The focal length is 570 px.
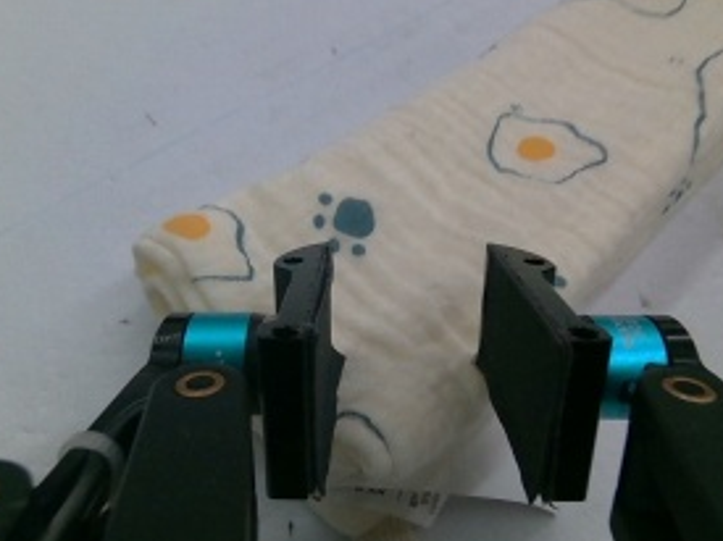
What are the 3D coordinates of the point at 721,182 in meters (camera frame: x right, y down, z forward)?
(0.113, -0.028, 0.180)

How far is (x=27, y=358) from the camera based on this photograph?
0.410 ft

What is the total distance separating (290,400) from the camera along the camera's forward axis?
70 mm

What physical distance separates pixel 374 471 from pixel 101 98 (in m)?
0.14

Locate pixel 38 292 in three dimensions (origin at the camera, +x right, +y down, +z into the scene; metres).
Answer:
(-0.077, 0.005, 0.134)

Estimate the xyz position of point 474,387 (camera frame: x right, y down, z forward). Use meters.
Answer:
(0.019, 0.019, 0.094)

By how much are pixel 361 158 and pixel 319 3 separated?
9.9 cm

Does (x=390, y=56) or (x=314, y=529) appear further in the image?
(x=390, y=56)

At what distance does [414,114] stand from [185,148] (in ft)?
0.22

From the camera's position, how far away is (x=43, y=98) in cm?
16.8

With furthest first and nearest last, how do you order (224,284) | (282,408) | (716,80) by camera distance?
(716,80), (224,284), (282,408)

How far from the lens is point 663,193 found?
0.14 m

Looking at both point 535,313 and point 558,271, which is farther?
point 558,271

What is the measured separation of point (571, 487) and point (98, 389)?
97 millimetres

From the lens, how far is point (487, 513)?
119 mm

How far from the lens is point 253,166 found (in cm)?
16.2

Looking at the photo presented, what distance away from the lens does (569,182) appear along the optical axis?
13.7cm

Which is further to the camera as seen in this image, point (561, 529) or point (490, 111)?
point (490, 111)

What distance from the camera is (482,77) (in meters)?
0.16

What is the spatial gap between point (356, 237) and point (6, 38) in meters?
0.14

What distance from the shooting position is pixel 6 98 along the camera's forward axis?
166mm

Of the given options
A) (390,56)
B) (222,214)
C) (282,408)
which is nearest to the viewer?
(282,408)

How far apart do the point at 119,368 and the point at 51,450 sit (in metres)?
0.02
